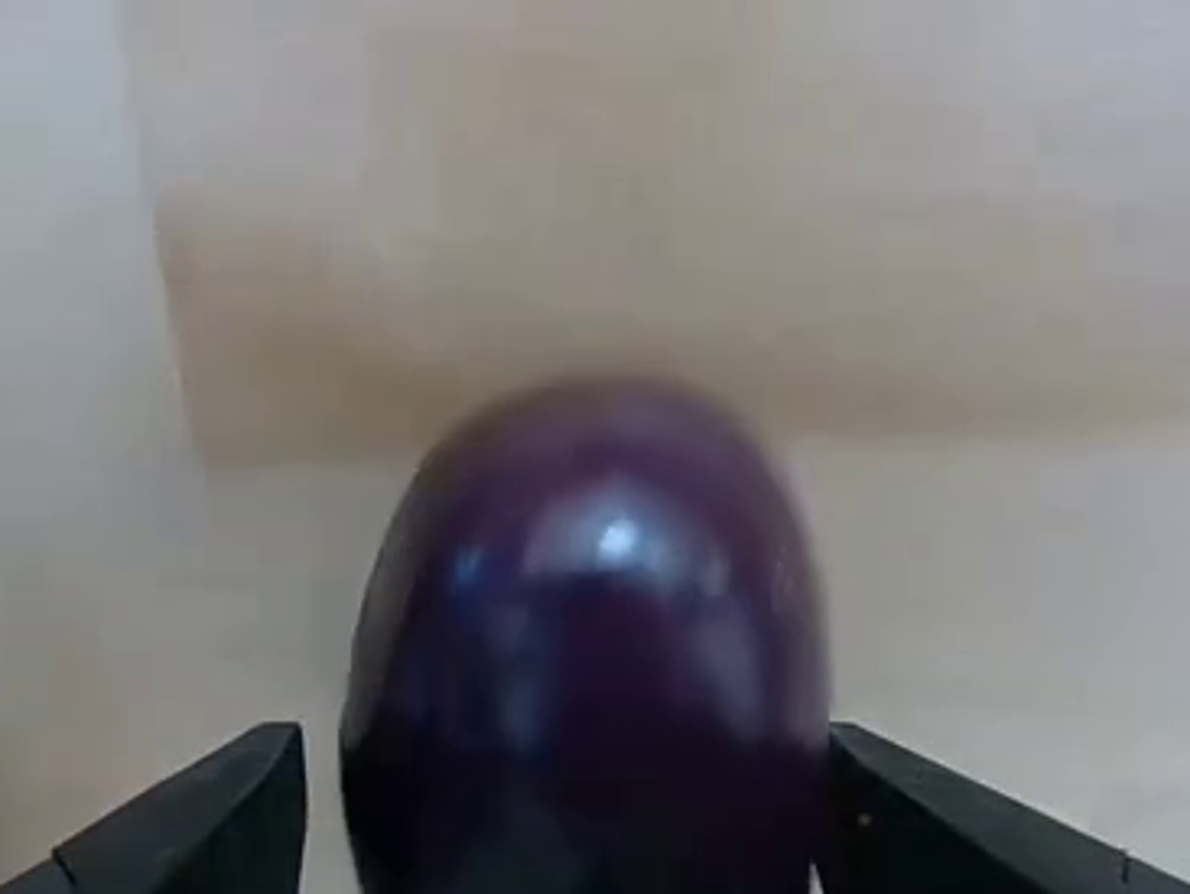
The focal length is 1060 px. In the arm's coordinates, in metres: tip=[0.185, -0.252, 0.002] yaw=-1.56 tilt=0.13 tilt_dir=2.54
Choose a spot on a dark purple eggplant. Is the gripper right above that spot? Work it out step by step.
Dark purple eggplant: at (586, 765)
Where the gripper would land: (568, 777)
Offset right in the picture: about 0.001 m
Offset up in the picture: about 0.015 m
Picture right, in the arm's axes = (cos(yaw), sin(yaw)) = (cos(-1.56), sin(-1.56)) = (0.011, -1.000)
Picture up, in the arm's axes = (-sin(yaw), cos(yaw)) = (1.000, 0.011)
Move = offset right * picture right + offset up * picture up = 0.001 * (0.011, -1.000) + 0.015 * (1.000, 0.011) = (0.015, -0.001) m
Target = tip + move = (0.185, -0.252) + (0.015, -0.001) = (0.200, -0.253) m
Distance to move = sqrt(0.015^2 + (-0.001)^2) = 0.015 m
Lined up (within 0.02 m)? 0.015 < 0.02, so yes
